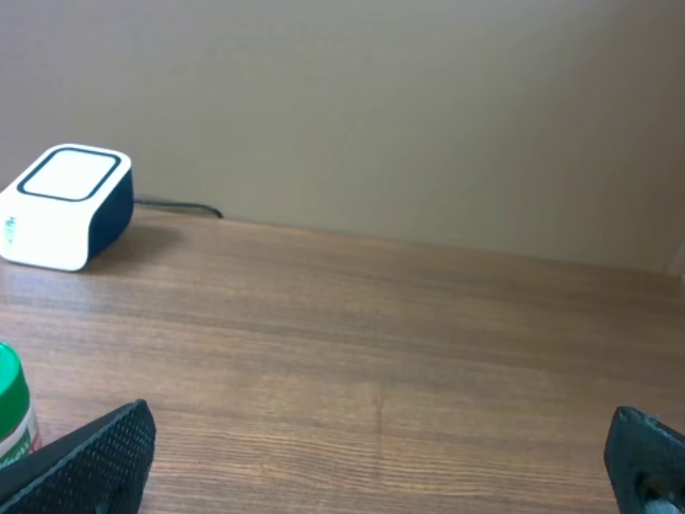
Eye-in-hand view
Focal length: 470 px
How far away does the surface at <459, 482> sit from the point where this was shot? Roughly is fine.
31 cm
is the surface at <552, 89> closer than 100 cm to the camera
Return a boolean.
true
Which is closer to where the photo was taken from, the surface at <427, 29> or the surface at <616, 264>?
the surface at <427, 29>
Where along the depth axis is the surface at <356, 450>, counting from the camera? Roughly is fine.
32 cm
Looking at this photo, what's the depth of the surface at <534, 18>? Roughly is fine.
53 cm
Looking at this photo, what's the depth of the surface at <389, 42>? Roughly is fine.
54 cm
